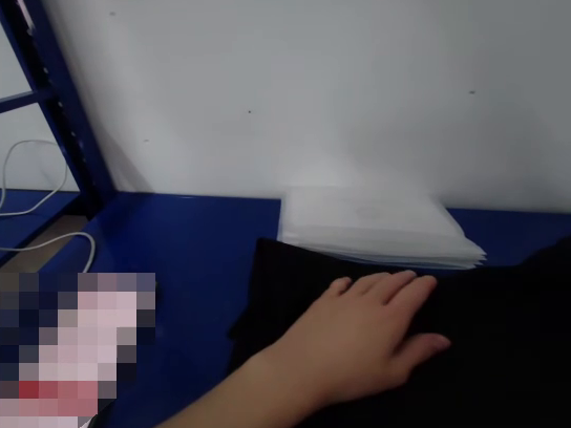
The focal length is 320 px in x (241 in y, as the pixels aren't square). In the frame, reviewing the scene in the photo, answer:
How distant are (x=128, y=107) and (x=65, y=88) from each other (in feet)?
0.28

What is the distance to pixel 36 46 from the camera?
297mm

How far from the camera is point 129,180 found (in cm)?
49.0

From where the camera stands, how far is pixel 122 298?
0.34m

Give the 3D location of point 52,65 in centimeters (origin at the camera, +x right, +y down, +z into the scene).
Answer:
(-28.8, -23.9, 31.8)

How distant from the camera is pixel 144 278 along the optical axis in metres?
0.35

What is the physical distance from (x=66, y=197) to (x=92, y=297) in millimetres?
248

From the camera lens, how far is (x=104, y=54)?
0.32 metres

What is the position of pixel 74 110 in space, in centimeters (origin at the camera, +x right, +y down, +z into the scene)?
(-28.7, -18.2, 37.3)

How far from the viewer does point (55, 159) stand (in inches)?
18.63

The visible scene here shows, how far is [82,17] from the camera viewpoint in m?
0.28

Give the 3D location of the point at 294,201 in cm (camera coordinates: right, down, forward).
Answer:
(1.2, -2.5, 45.3)

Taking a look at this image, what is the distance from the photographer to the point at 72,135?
39.6 centimetres

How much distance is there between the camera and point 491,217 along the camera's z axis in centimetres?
45.6
